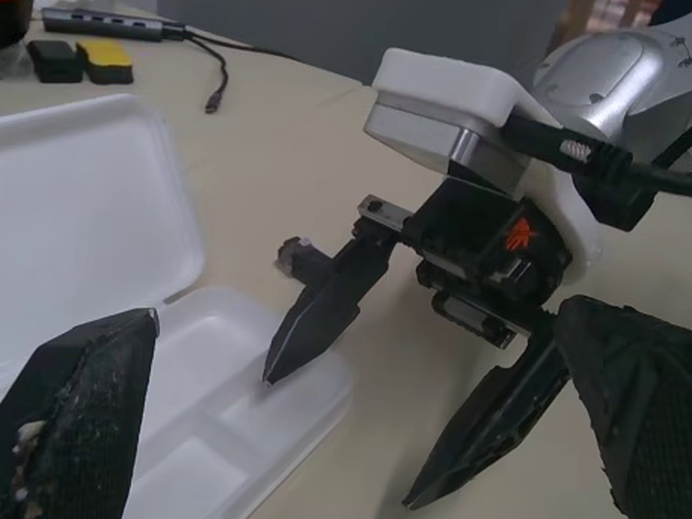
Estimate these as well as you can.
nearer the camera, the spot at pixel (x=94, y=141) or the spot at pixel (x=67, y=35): spot at pixel (x=94, y=141)
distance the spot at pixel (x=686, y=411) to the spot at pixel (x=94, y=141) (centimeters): 22.9
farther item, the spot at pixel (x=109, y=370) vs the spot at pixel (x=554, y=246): spot at pixel (x=554, y=246)
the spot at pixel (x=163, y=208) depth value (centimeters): 26.1
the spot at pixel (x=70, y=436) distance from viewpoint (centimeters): 6.5
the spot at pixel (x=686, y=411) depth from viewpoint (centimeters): 7.1
